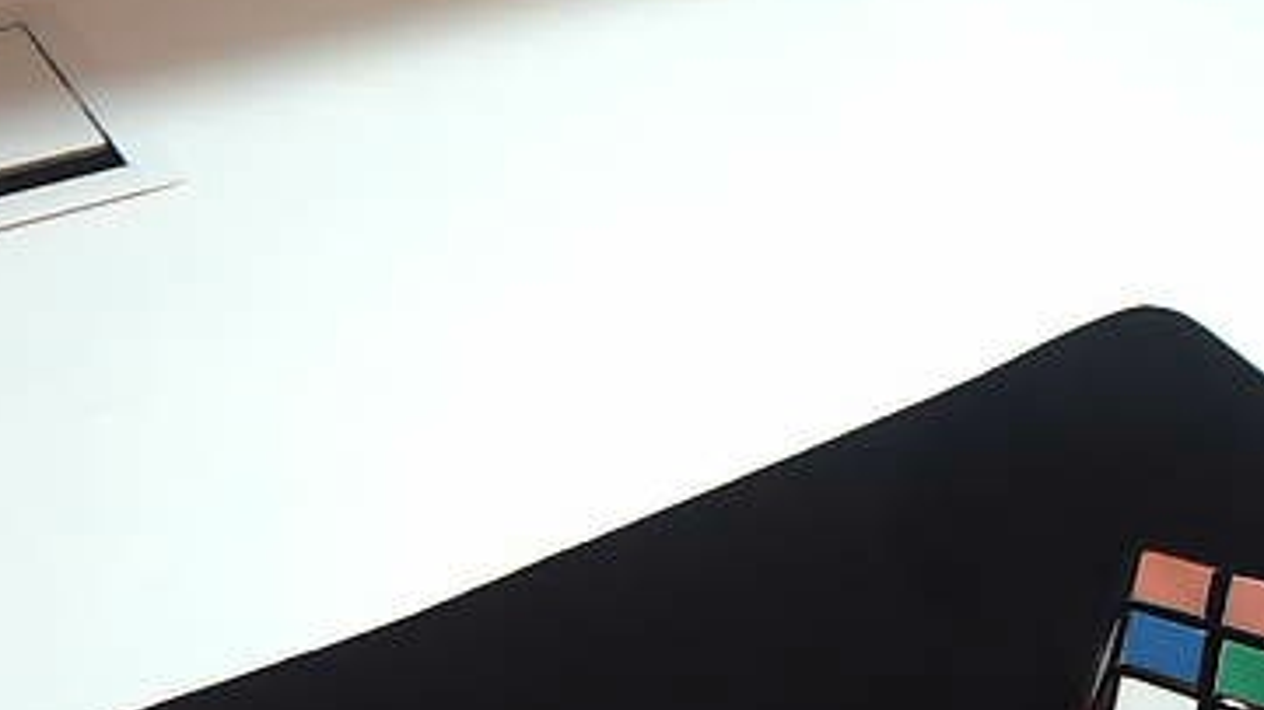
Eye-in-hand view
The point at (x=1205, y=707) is six centimetres above the tabletop.
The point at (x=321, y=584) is zero centimetres above the tabletop.
